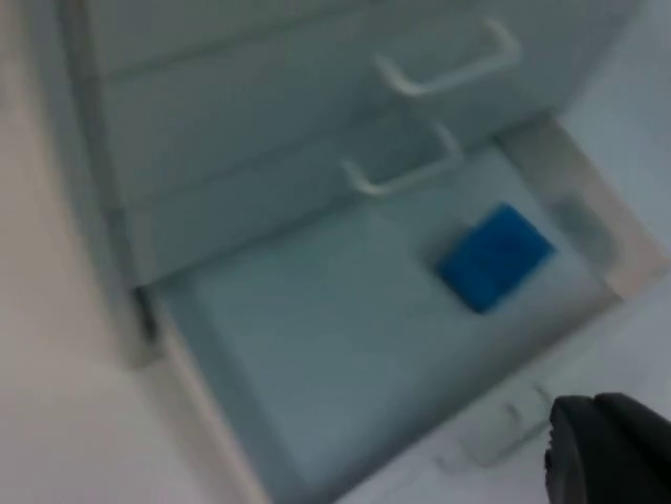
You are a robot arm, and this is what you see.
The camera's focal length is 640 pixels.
Operator: Turning the image 90 degrees counterclockwise, in which half would the drawer located at (199, 116) land, top or bottom?
Robot: bottom
Operator: Which side edge of the image, right or left, would the drawer located at (199, 116) reach if pushed sideways along the longest route out?
Robot: right
